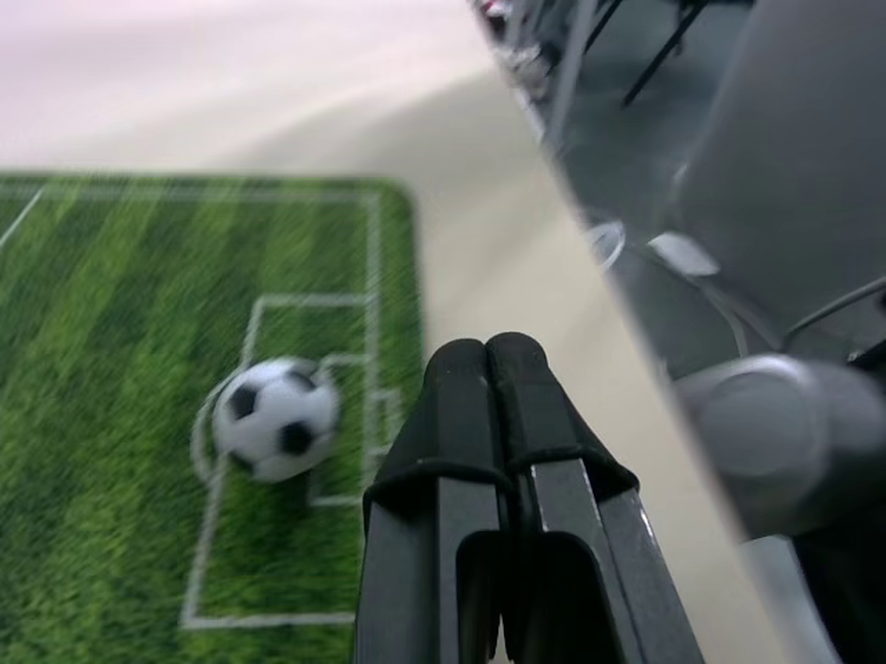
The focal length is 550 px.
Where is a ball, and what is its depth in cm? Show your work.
Pixel: (276, 417)
Opposite edges: (212, 419), (339, 419)
Apparent size = 339 − 212 = 127 px
Real size ≈ 2.4 cm
Distance from the camera = focal length × real size / apparent size = 550 × 2.4 / 127 = 10.4 cm
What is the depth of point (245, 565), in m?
0.098
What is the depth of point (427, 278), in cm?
15.3
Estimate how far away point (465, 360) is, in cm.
9.5
